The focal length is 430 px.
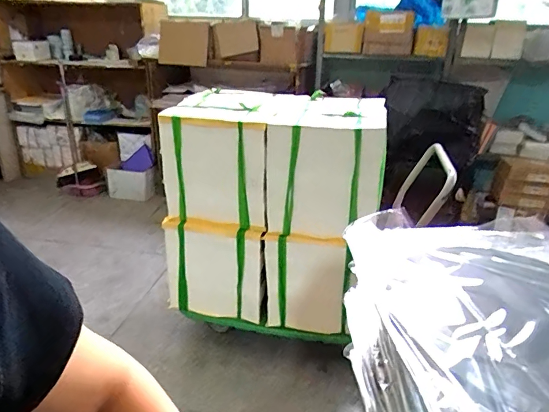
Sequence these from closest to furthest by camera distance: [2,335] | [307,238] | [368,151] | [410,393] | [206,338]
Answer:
[2,335] → [410,393] → [368,151] → [307,238] → [206,338]

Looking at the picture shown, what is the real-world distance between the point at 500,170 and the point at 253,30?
1.659 metres

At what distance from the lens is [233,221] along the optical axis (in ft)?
5.018

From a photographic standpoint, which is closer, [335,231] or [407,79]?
[335,231]

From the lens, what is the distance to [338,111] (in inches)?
60.46

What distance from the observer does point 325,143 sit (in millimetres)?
1391

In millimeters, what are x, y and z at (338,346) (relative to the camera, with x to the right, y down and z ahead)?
(230, 504, 1531)

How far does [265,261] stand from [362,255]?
102.8 cm

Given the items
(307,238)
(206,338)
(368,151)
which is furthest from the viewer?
(206,338)

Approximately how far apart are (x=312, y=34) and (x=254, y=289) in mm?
1851

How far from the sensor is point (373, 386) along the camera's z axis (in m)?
0.424

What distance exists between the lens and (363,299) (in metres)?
0.543

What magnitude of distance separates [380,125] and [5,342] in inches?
46.73

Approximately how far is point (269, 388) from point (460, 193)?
182.0 cm

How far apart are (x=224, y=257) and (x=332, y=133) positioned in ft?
1.862

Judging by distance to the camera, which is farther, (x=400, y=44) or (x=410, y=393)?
(x=400, y=44)

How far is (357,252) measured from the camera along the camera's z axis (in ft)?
1.743

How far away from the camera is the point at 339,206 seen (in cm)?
141.6

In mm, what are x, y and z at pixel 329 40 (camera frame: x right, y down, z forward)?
(324, -975, 2517)

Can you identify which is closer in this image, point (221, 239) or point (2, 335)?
point (2, 335)

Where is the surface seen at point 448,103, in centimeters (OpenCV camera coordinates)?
(95.4, -55.9, 233.3)

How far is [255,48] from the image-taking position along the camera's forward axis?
2569mm

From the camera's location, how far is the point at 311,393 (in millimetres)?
1509
